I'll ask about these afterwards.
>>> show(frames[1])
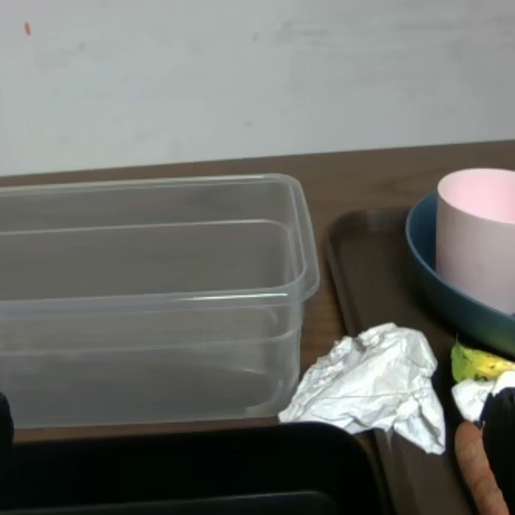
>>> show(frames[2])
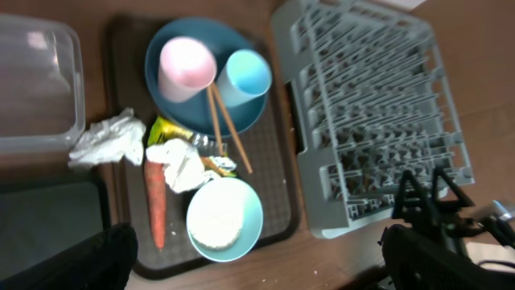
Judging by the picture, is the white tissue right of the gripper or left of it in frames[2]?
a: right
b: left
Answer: b: left
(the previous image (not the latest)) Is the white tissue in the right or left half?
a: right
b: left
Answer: a: right
